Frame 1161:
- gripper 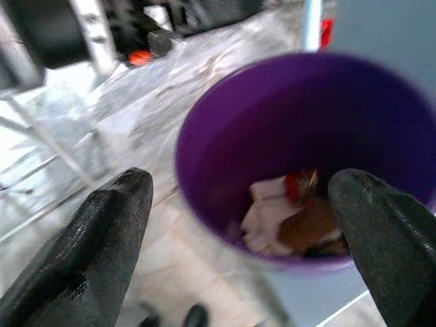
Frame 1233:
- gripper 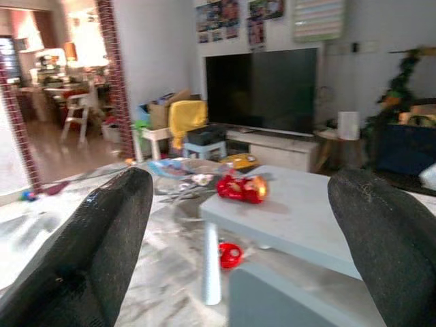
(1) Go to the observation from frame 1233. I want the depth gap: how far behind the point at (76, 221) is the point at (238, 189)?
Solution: 0.894 m.
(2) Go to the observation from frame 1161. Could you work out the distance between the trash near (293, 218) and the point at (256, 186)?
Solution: 0.086 m.
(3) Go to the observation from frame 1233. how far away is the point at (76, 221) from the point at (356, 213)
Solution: 0.078 m.
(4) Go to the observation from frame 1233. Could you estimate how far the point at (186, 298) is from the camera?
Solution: 1.158 m.
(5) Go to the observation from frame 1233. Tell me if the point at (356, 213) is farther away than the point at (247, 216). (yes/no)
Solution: No.
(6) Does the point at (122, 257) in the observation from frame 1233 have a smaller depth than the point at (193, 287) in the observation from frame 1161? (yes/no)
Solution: Yes.
